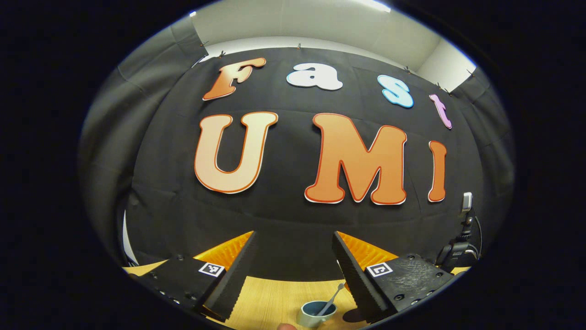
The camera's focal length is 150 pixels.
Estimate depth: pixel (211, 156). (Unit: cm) 46.2 cm.
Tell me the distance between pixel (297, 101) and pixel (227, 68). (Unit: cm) 52.2 cm.
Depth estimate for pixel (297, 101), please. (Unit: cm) 50.7 cm.
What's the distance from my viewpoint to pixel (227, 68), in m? 0.569 m.
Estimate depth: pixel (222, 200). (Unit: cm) 43.1 cm.
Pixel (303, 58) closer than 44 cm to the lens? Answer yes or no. No.
